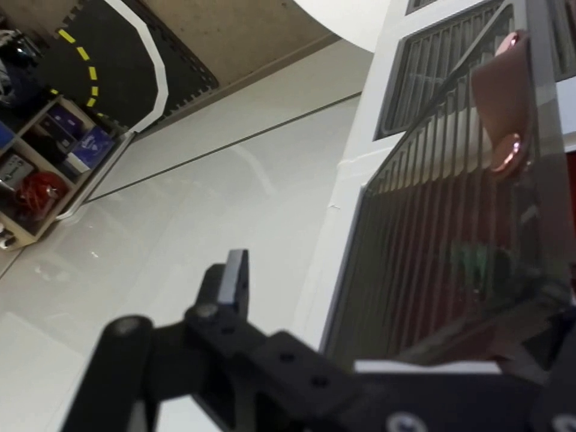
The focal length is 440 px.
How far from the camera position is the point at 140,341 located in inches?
4.00

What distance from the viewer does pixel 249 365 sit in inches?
3.60

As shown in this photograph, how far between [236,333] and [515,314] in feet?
0.313

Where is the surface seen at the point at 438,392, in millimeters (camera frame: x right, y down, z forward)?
(31, 36, 91)

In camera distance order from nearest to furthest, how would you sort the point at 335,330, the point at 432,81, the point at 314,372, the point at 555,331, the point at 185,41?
the point at 314,372 → the point at 555,331 → the point at 335,330 → the point at 432,81 → the point at 185,41

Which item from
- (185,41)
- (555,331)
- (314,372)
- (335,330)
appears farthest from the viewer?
(185,41)

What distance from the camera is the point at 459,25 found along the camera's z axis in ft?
1.588

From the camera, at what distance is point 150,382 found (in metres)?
0.094

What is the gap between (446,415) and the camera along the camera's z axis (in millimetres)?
84

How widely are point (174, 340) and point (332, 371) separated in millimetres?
44

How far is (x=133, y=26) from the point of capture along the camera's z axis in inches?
79.34

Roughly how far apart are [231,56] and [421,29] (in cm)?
157.8

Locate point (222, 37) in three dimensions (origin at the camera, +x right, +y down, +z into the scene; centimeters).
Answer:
(-28.7, -77.8, 191.6)

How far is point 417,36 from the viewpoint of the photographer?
0.526m

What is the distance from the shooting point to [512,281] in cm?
14.8

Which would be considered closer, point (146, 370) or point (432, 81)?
point (146, 370)

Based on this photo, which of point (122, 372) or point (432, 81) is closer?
point (122, 372)

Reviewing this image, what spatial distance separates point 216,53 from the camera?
198.6 cm

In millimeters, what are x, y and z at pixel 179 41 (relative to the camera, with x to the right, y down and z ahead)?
(-494, -795, 2003)

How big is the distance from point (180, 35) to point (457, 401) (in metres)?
2.134

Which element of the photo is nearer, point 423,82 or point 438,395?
point 438,395

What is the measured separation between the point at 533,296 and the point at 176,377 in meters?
0.107

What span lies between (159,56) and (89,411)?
2.237 meters
